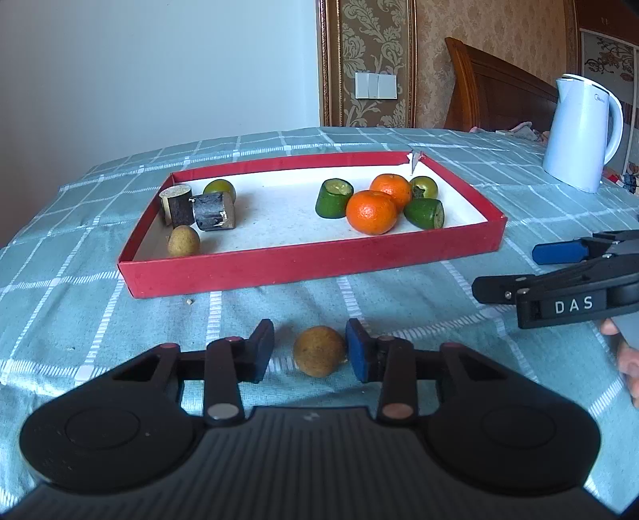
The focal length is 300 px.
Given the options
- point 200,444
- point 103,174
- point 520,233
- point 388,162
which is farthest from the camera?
point 103,174

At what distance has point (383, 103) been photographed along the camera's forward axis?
0.893 metres

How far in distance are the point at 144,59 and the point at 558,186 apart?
100.3 centimetres

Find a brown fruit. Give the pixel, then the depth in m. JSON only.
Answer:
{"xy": [320, 352], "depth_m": 0.137}

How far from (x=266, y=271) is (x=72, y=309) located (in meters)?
0.167

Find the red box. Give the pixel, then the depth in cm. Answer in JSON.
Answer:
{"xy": [311, 261], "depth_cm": 19.5}

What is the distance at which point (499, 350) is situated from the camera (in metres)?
0.145

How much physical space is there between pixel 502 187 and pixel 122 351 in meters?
0.477

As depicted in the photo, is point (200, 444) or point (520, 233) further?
point (520, 233)

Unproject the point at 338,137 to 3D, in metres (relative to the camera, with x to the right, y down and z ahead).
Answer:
(0.055, -0.232, 0.564)

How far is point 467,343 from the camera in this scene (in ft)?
0.498

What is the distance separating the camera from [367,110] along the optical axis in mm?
880

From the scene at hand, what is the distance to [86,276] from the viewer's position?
8.50 inches

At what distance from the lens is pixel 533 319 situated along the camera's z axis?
4.46 inches

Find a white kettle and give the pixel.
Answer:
[580, 131]

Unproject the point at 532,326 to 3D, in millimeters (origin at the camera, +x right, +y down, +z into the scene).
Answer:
(109, 36, 114)

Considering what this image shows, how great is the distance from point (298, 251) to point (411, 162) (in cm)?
25.5

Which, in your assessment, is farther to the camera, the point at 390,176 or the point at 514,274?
the point at 390,176

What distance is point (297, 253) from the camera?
187mm

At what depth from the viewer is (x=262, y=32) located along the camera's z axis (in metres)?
0.681
